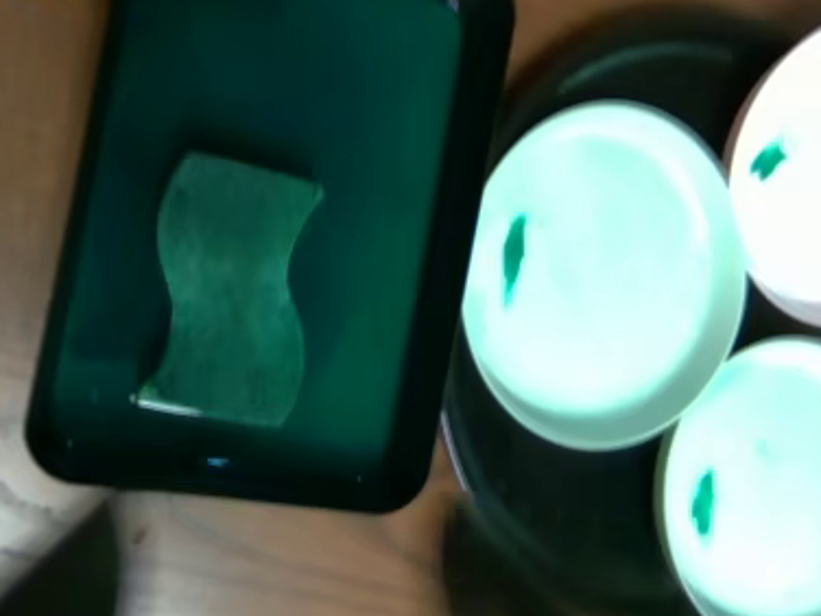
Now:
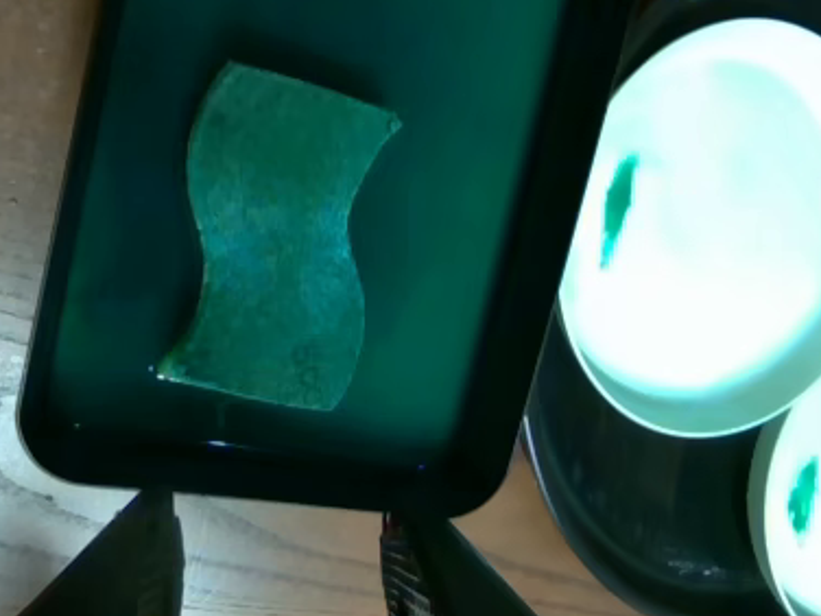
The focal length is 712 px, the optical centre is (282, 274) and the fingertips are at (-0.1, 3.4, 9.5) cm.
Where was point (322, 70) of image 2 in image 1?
[262, 155]
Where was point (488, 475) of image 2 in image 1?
[414, 480]
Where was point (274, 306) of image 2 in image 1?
[228, 341]
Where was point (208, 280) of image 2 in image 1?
[175, 321]
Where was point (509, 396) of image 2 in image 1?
[426, 412]
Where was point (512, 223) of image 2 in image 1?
[423, 272]
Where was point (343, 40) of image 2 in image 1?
[279, 131]
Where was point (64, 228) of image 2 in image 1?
[61, 284]
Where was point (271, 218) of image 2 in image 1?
[224, 270]
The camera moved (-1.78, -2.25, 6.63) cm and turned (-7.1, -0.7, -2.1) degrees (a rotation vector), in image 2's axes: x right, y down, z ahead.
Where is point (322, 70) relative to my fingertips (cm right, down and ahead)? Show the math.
Match in image 1: (262, 155)
Lens distortion: small
Corrected for the turn = (262, 155) rotated by (7.1, 0.7, 2.1) degrees = (276, 61)
Parallax in x = 276 - 322 = -46 px
Pixels from centre = 276 - 282 = -6 px
Depth = (focal length * move right - pixels from centre * move ahead) / parallax = (712 * (-1.78) - (-6) * 6.63) / (-46) = (-1267.36 - (-39.78)) / (-46) = -1227.58 / (-46) = 26.7 cm
Right of the camera = (x - centre x) * depth / focal length = (322 - 282) * 26.7 / 712 = 1.5 cm
Down from the camera = (y - centre y) * depth / focal length = (70 - 274) * 26.7 / 712 = -7.7 cm
Offset = (right, down, depth) - fingertips = (1.5, -7.7, 26.7) - (-0.1, 3.4, 9.5) = (1.6, -11.1, 17.2) cm
Between the fingers? no
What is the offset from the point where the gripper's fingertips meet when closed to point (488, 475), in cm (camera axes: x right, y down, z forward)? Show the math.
Match in image 1: (414, 480)
Lens distortion: small
Corrected for the turn = (414, 480) rotated by (7.1, 0.7, 2.1) degrees = (413, 392)
Parallax in y = 392 - 475 = -83 px
Pixels from centre = 392 - 274 = 118 px
Depth = (focal length * move down - pixels from centre * move ahead) / parallax = (712 * (-2.25) - 118 * 6.63) / (-83) = (-1602 - 782.34) / (-83) = -2384.34 / (-83) = 28.7 cm
Right of the camera = (x - centre x) * depth / focal length = (488 - 282) * 28.7 / 712 = 8.3 cm
Down from the camera = (y - centre y) * depth / focal length = (475 - 274) * 28.7 / 712 = 8.1 cm
Offset = (right, down, depth) - fingertips = (8.3, 8.1, 28.7) - (-0.1, 3.4, 9.5) = (8.4, 4.7, 19.2) cm
Between the fingers? no
